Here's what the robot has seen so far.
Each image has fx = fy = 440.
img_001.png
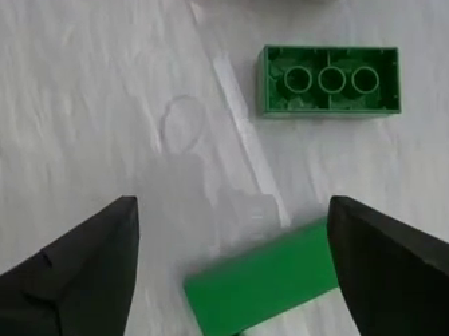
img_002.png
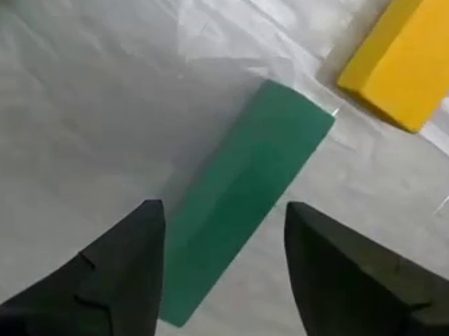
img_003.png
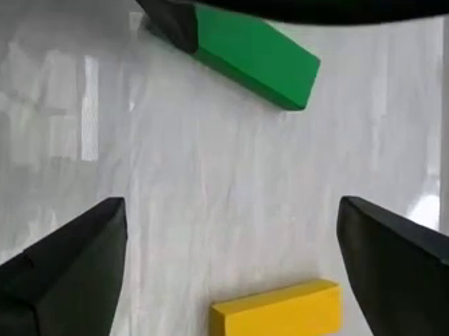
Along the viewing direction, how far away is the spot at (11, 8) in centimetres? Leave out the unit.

16.8

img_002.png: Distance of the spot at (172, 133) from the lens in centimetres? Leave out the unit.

13.1

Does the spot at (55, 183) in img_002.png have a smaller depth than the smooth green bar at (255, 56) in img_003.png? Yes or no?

yes

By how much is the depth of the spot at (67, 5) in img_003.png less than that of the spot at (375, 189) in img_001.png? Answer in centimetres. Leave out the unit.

5.3

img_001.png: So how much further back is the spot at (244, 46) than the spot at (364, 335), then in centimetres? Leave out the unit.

13.4

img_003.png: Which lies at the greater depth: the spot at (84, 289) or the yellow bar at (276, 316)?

yellow bar at (276, 316)

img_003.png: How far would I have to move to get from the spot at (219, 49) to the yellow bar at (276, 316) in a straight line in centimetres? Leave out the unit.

13.6

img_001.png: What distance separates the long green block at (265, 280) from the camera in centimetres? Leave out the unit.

20.7

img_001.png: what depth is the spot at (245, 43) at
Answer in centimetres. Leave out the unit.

22.8

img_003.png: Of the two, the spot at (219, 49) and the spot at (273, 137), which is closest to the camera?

spot at (219, 49)

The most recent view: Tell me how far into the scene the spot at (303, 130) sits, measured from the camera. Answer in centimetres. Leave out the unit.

25.1

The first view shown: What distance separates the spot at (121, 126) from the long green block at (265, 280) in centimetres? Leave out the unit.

10.3

